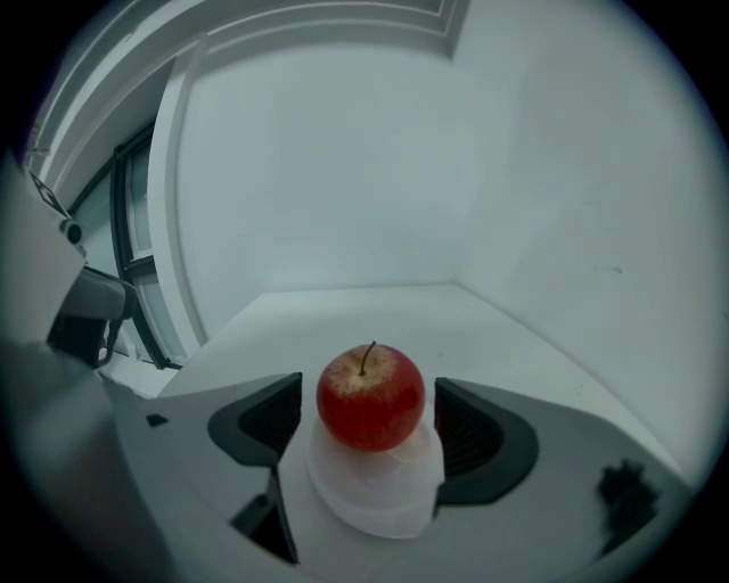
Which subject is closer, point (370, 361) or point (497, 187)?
point (370, 361)

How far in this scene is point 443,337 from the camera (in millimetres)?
276

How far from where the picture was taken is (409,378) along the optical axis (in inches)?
4.86

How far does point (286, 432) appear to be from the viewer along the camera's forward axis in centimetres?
6.3

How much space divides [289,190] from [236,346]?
0.395 meters

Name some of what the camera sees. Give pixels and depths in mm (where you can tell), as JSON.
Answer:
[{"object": "red apple", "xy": [370, 399], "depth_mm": 94}, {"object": "small white plate", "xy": [368, 505]}]

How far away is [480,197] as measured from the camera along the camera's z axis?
0.380 meters

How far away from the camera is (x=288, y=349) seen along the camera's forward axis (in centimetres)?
25.0

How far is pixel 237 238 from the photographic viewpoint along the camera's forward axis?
0.421 m

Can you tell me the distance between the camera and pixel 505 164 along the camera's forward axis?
0.274 meters

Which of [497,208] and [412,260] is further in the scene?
[412,260]

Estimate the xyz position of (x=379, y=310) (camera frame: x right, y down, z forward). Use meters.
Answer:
(0.031, 0.043, 0.378)

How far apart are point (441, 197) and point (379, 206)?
0.626 feet

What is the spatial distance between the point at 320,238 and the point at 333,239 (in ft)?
0.114

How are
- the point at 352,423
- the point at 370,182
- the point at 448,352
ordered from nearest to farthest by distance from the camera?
the point at 352,423 → the point at 448,352 → the point at 370,182

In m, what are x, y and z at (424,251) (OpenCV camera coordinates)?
(0.178, -0.121, 0.504)

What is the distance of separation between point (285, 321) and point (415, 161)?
1.738 feet

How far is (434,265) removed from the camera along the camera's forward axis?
1.719ft
